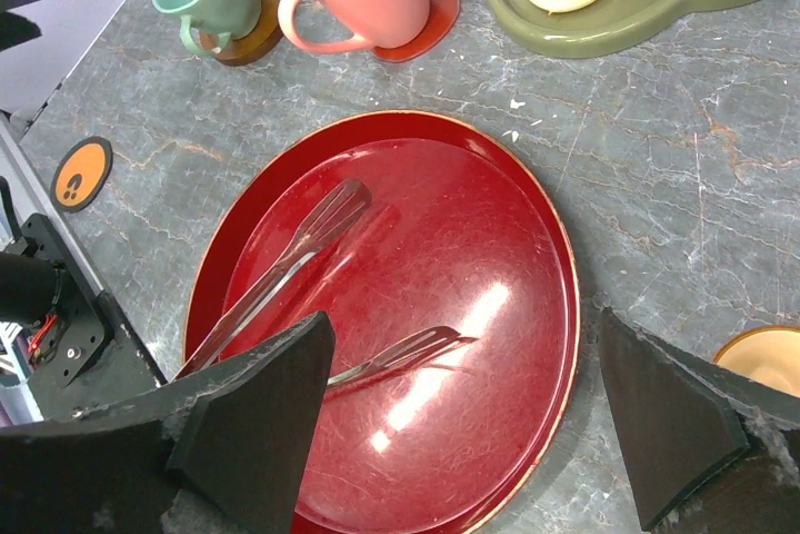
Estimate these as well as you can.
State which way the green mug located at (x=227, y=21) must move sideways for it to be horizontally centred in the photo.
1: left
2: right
2
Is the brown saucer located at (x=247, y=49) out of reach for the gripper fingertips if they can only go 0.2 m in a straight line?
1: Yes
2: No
1
